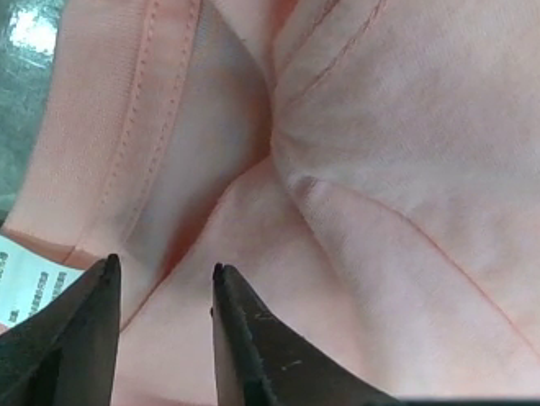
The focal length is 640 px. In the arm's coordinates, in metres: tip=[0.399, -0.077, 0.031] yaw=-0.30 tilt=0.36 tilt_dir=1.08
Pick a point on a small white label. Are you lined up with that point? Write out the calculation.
Small white label: pixel (13, 282)
Going straight down, the gripper lands at: (163, 236)
Error right in the image ≈ -0.039 m
Error up in the image ≈ -0.013 m
Image right, in the arm's axes = (cos(yaw), sin(yaw)) = (cos(-0.30), sin(-0.30)) = (0.955, -0.296)
Image up, in the arm's axes = (-sin(yaw), cos(yaw)) = (0.296, 0.955)
Move = error right × image right + error up × image up = -0.039 × (0.955, -0.296) + (-0.013) × (0.296, 0.955) = (-0.041, -0.001) m
New position = tip + move = (0.399, -0.077) + (-0.041, -0.001) = (0.358, -0.078) m
Distance to move = √((-0.041)² + (-0.001)²) = 0.041 m
Lined up (within 0.02 m)? 0.041 ≥ 0.02, so no
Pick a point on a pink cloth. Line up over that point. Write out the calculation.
Pink cloth: pixel (341, 82)
Going straight down, the gripper lands at: (163, 236)
Error right in the image ≈ 0.037 m
Error up in the image ≈ 0.045 m
Image right, in the arm's axes = (cos(yaw), sin(yaw)) = (cos(-0.30), sin(-0.30)) = (0.955, -0.296)
Image up, in the arm's axes = (-sin(yaw), cos(yaw)) = (0.296, 0.955)
Move = error right × image right + error up × image up = 0.037 × (0.955, -0.296) + 0.045 × (0.296, 0.955) = (0.049, 0.032) m
New position = tip + move = (0.399, -0.077) + (0.049, 0.032) = (0.448, -0.045) m
Distance to move = √(0.049² + 0.032²) = 0.059 m
Already lined up (within 0.02 m)? 0.059 ≥ 0.02, so no
